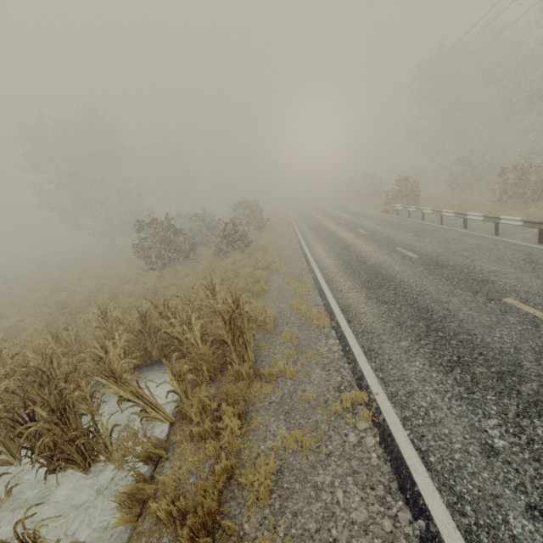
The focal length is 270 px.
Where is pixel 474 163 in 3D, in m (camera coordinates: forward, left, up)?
(24.42, -18.28, 9.73)

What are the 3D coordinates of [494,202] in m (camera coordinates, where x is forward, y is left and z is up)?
(16.91, -13.87, 4.31)

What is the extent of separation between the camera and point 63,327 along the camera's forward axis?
24.9ft

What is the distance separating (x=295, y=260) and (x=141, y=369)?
9.06 meters

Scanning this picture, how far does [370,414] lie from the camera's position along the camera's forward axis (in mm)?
4047

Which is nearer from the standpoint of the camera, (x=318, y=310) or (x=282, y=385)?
(x=282, y=385)

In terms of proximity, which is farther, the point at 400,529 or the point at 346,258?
the point at 346,258

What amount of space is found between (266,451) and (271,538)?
3.27 ft

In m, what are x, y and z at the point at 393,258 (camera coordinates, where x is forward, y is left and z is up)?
(10.52, -4.72, 0.51)

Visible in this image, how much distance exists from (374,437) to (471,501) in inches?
47.4

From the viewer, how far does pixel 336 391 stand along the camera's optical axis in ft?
16.0

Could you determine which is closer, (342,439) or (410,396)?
(342,439)

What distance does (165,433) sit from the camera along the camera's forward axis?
5.12 m

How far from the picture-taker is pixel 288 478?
11.7ft

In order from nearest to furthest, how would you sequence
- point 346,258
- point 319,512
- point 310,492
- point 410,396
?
point 319,512, point 310,492, point 410,396, point 346,258

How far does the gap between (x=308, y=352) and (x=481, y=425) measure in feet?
10.7

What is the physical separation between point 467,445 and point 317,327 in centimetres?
384

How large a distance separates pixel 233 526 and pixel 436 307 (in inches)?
231

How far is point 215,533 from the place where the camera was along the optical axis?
314 centimetres

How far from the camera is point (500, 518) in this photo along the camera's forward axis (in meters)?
2.62

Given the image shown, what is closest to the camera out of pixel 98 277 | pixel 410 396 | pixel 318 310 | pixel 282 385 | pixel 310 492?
pixel 310 492

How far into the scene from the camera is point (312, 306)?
816cm

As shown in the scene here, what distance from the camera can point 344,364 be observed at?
548 centimetres
